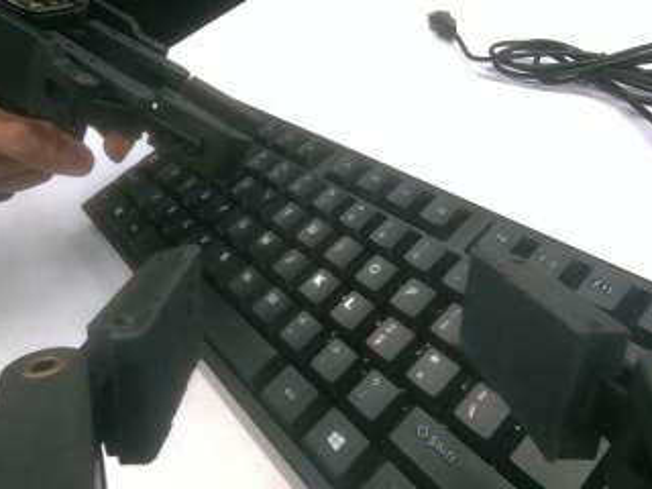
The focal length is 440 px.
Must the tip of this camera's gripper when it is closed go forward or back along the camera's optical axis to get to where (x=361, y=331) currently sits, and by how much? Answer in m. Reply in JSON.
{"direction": "forward", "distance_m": 0.056}

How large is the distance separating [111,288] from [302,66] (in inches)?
9.07

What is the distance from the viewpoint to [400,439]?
14.0 centimetres

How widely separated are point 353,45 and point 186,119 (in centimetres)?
22.6

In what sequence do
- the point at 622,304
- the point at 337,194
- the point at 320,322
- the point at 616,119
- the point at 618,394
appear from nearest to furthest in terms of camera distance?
1. the point at 618,394
2. the point at 622,304
3. the point at 320,322
4. the point at 337,194
5. the point at 616,119

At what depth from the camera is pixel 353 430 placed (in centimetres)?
14.5

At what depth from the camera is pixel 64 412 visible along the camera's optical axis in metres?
0.05

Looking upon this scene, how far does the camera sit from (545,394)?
0.07 meters

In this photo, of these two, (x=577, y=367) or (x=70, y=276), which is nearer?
(x=577, y=367)

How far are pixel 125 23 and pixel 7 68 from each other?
0.07 metres

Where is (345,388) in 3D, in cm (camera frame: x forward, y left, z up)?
(15.7, -0.7, -5.1)

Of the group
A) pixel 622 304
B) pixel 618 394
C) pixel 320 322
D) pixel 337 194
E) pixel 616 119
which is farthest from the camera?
pixel 616 119

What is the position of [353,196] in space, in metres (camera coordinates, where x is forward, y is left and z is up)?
(0.215, -0.013, 0.023)

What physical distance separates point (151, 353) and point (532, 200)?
7.81 inches

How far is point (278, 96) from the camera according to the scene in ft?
1.10

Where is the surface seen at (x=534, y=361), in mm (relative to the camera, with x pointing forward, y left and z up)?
(75, -34, -19)

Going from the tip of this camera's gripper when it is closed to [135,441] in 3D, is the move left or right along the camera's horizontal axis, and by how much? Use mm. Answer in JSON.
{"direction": "left", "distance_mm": 30}

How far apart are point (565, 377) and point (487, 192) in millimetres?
171

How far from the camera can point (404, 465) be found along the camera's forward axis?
13.8 centimetres

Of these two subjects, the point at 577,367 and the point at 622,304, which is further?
the point at 622,304

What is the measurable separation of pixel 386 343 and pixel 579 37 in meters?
0.26

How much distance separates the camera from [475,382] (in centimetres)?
14.9

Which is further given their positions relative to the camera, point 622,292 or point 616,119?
point 616,119

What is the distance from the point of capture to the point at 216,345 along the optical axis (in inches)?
7.11

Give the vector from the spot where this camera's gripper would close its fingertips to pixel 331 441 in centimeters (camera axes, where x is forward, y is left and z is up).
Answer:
(3.2, -0.1, -5.8)

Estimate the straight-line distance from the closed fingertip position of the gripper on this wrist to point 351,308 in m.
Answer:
0.06

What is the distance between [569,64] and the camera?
258 mm
